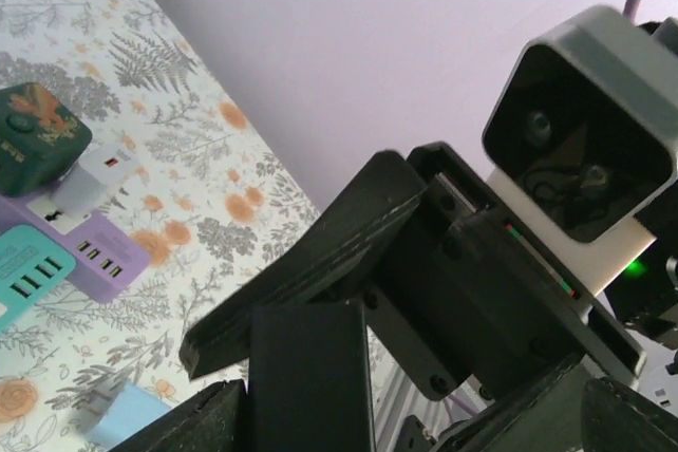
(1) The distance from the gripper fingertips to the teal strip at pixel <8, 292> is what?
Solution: Distance from the fingertips to the teal strip at pixel <8, 292>: 35.1 centimetres.
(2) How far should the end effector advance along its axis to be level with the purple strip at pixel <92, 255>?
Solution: For the fingertips to be even with the purple strip at pixel <92, 255>, the arm must advance 25.8 centimetres.
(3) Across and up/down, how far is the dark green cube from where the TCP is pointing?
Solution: To center the dark green cube on the tool axis, the gripper moves 27.0 centimetres to the left and 0.1 centimetres up.
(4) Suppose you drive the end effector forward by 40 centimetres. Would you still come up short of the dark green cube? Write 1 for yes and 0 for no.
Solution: 0
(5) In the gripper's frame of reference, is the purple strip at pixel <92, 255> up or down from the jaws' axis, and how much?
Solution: For the arm to point straight at the purple strip at pixel <92, 255>, its up/down shift in the tool frame is 10.0 centimetres down.
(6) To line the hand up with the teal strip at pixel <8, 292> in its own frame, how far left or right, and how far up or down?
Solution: In the gripper's own frame, pointing the fingers straight at the teal strip at pixel <8, 292> calls for a shift of 27.8 centimetres to the left and 9.5 centimetres down.
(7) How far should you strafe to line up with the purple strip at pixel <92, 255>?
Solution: Centering the tool tip on the purple strip at pixel <92, 255> calls for a sideways translation of 26.3 centimetres to the left.
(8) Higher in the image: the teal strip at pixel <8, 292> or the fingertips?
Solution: In the image, the teal strip at pixel <8, 292> appears higher than the fingertips.
